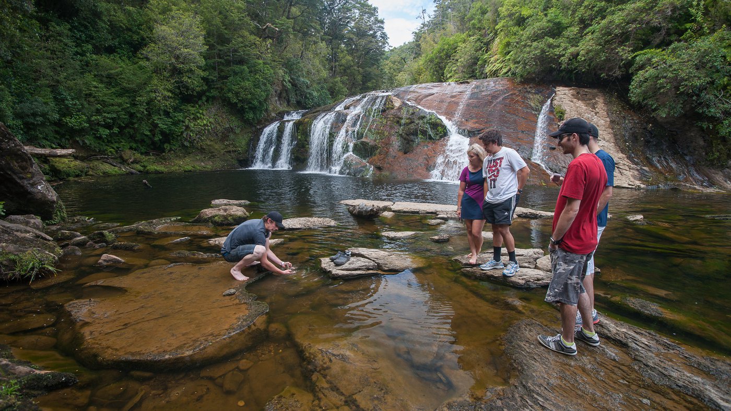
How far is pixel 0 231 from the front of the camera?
13.9 feet

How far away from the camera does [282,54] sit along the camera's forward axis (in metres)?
29.8

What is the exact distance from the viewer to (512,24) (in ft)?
69.7

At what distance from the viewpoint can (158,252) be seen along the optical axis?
5242mm

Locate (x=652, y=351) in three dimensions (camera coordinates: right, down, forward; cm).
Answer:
(242, 123, 247)

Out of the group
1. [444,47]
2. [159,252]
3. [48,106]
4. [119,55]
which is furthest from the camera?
[444,47]

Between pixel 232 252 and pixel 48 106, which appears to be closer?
pixel 232 252

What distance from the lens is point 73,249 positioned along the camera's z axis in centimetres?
506

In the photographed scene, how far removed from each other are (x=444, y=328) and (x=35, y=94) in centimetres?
2090

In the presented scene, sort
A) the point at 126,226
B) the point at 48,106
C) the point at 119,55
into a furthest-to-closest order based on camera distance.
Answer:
1. the point at 119,55
2. the point at 48,106
3. the point at 126,226

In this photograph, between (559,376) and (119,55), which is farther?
(119,55)

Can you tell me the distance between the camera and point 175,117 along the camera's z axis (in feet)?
66.5

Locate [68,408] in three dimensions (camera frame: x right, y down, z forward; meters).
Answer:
(-2.01, 1.37, 1.99)

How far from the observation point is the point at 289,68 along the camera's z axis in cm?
2956

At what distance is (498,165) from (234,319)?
3.77 m

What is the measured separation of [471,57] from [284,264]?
1070 inches

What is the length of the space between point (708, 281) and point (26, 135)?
23318 millimetres

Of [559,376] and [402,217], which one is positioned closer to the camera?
[559,376]

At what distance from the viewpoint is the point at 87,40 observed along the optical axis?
59.5 feet

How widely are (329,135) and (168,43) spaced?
1153cm

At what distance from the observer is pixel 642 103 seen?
45.4 feet

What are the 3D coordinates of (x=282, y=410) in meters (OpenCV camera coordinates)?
(-0.57, 1.41, 2.03)

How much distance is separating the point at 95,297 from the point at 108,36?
23279mm
